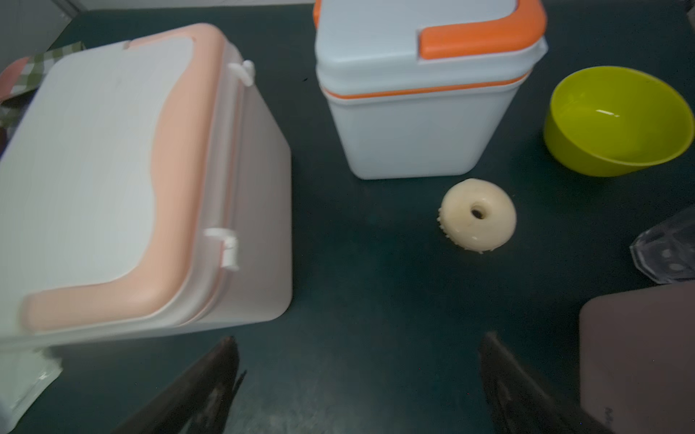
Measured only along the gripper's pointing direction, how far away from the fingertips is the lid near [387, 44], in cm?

About 12.9 centimeters, forward only.

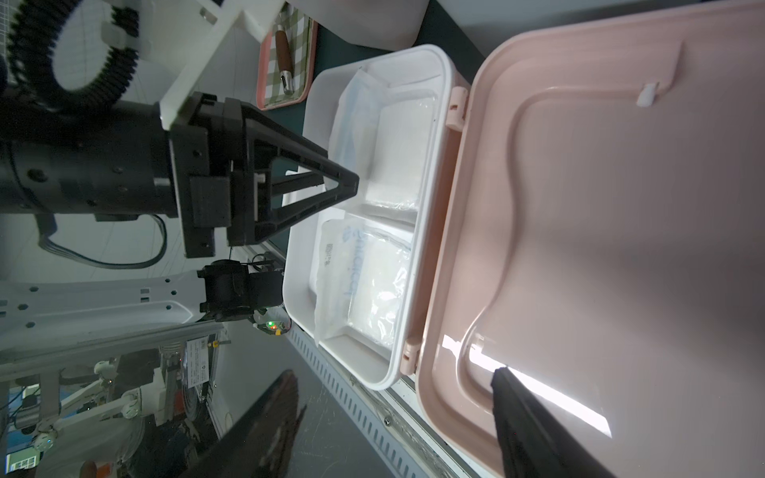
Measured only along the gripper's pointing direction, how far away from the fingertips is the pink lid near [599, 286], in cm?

About 5.2 centimeters, forward only.

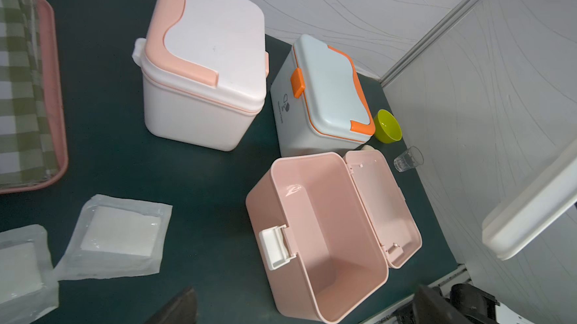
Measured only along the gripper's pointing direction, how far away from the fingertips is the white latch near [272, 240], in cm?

About 15.0 centimeters, forward only.

